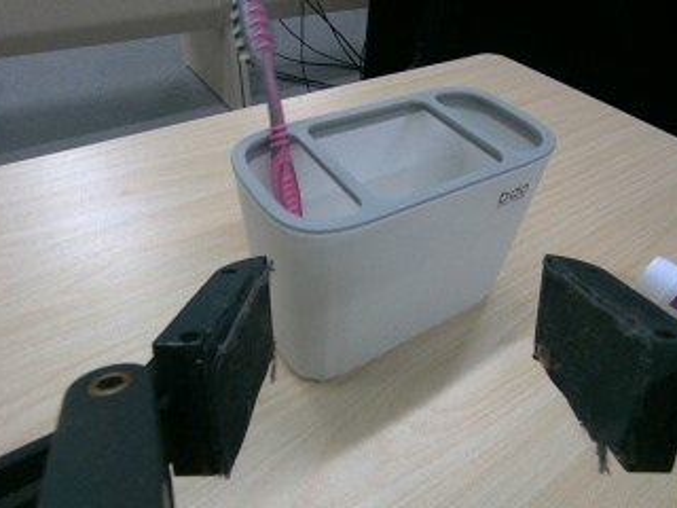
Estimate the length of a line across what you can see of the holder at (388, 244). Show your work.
Actual size ≈ 13.0 cm
Opposite edges: (376, 102), (439, 324)
Apparent size = √((439 - 376)² + (324 - 102)²) = 231 px
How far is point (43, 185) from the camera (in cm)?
35.0
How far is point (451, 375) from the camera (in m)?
0.256
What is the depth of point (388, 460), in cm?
22.0
